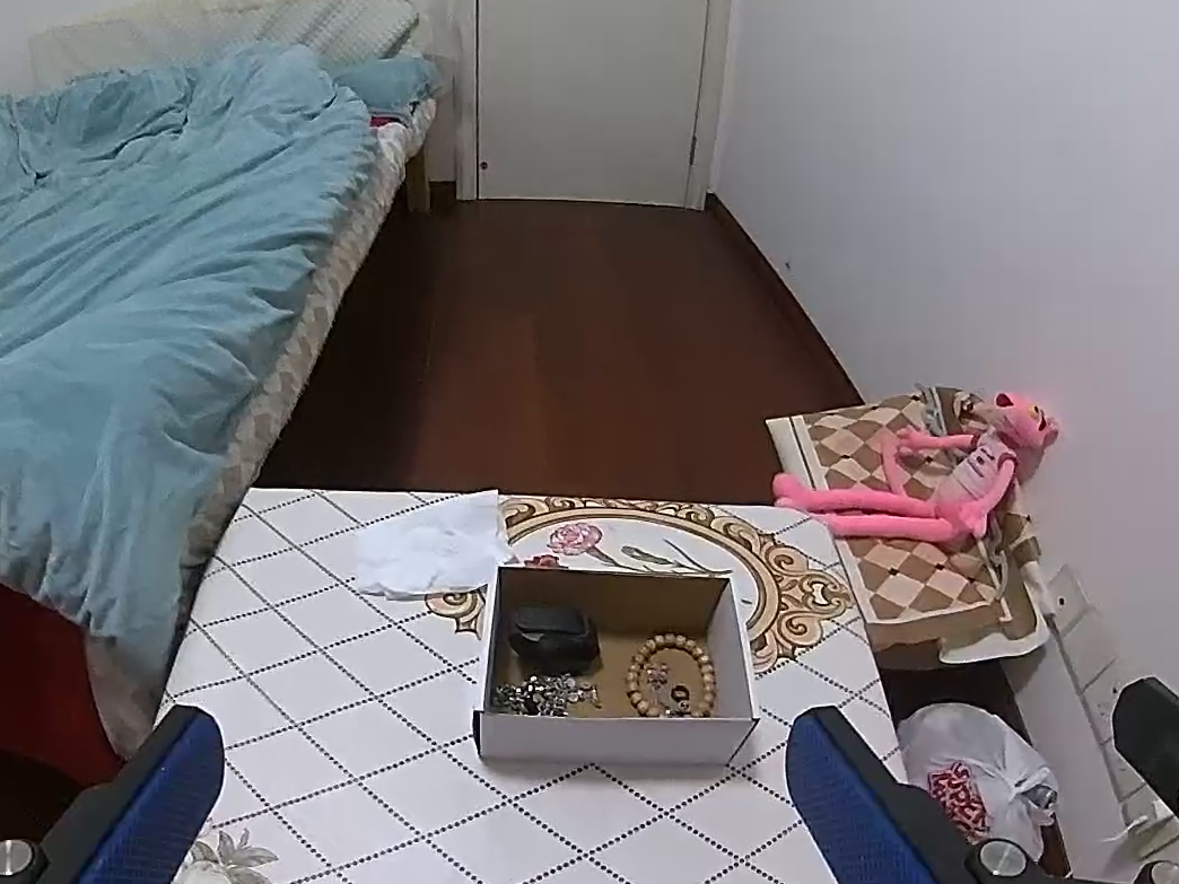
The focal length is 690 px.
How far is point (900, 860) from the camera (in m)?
0.07
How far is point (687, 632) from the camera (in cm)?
53.2
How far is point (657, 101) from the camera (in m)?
2.11
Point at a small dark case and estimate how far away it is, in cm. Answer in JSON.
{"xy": [555, 632], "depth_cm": 48.0}
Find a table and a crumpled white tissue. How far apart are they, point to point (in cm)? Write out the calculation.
Table: pixel (383, 871), depth ≈ 40.1 cm
Crumpled white tissue: pixel (436, 548), depth ≈ 59.1 cm
Offset in the image plane ≈ 20.2 cm
Depth offset = 59.1 - 40.1 = 19.0 cm
Distance = √(offset in the image plane² + depth offset²) = √(20.2² + 19.0²) = 27.7 cm
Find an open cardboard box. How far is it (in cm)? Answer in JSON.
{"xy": [612, 663], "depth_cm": 51.7}
